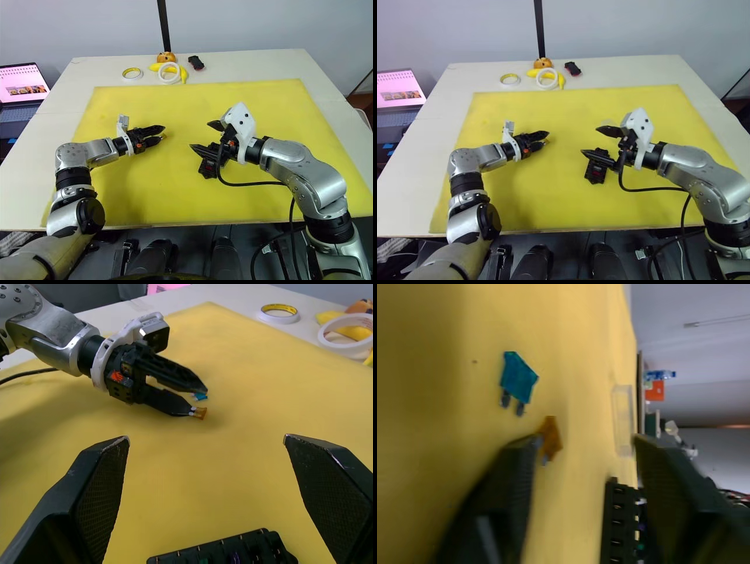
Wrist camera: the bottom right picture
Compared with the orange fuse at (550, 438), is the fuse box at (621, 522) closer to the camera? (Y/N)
N
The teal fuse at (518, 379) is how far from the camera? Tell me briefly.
Roughly 91 millimetres.
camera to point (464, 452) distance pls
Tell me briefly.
I'd estimate 67 millimetres.
